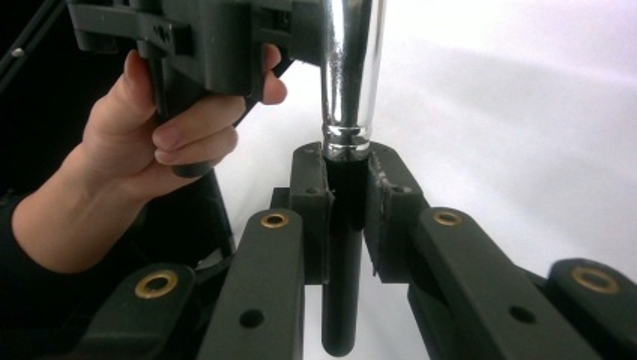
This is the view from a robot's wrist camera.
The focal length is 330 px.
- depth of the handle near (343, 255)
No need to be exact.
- 0.10 metres.
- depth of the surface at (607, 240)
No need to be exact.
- 0.13 metres.
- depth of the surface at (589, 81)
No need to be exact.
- 0.17 metres.
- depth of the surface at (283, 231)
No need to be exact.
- 0.07 metres.
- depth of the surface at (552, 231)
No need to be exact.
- 0.15 metres.
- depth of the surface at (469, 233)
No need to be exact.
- 0.07 metres.
